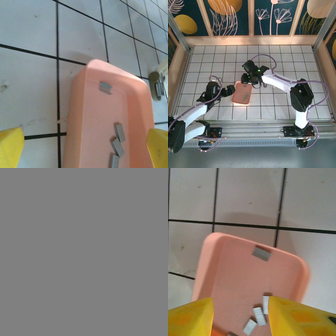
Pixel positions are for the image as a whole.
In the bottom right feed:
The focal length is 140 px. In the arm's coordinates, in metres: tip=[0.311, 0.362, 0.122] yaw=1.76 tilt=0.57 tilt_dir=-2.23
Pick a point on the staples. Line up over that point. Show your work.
Staples: pixel (259, 315)
Spot straight below the gripper: (269, 274)
Error right in the image ≈ -0.015 m
Error up in the image ≈ -0.062 m
Image right, in the arm's axes = (cos(yaw), sin(yaw)) = (cos(1.76), sin(1.76)) = (-0.188, 0.982)
Image up, in the arm's axes = (-sin(yaw), cos(yaw)) = (-0.982, -0.188)
Move = error right × image right + error up × image up = -0.015 × (-0.188, 0.982) + (-0.062) × (-0.982, -0.188) = (0.064, -0.003) m
Goal = tip + move = (0.311, 0.362) + (0.064, -0.003) = (0.375, 0.359) m
Length of the move = √(0.064² + (-0.003)²) = 0.064 m
Lined up before the move (within 0.02 m)? 0.064 ≥ 0.02, so no
